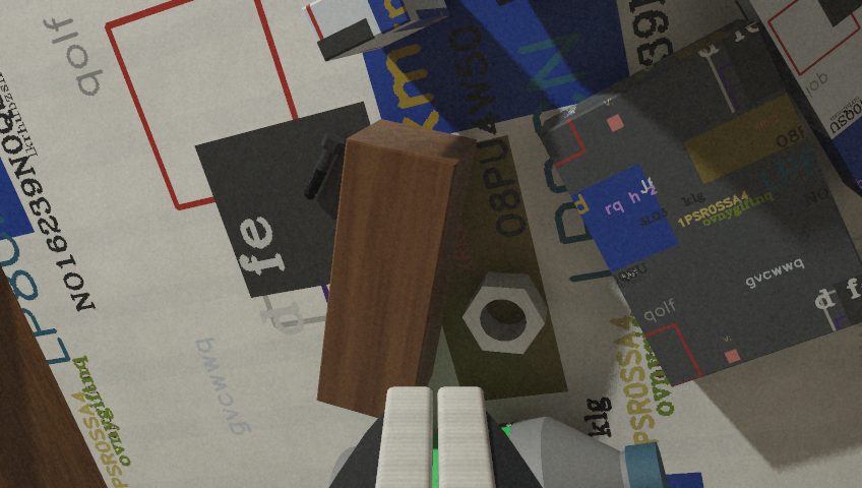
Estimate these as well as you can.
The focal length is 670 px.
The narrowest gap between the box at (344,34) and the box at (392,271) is 30 mm.
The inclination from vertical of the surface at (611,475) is 32 deg.
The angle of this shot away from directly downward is 24 deg.
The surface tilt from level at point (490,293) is 0 deg.
